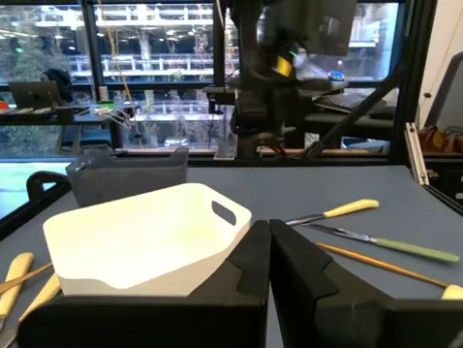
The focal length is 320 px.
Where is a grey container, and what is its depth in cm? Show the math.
Pixel: (108, 178)
Edge pixels: (71, 182), (187, 155)
Size in pixels = sqrt((187 - 71)**2 + (182 - 155)**2) = 119 px
Physical size ~ 20.8 cm
Depth = focal length * physical size / size in pixels = 320 * 20.8 / 119 = 55.9 cm
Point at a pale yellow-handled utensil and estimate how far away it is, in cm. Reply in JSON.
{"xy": [364, 204], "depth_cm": 54.4}
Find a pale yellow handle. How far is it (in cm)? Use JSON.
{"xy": [22, 262], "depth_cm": 38.1}
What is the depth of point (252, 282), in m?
0.063
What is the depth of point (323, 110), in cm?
108.7
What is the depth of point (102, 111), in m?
2.232
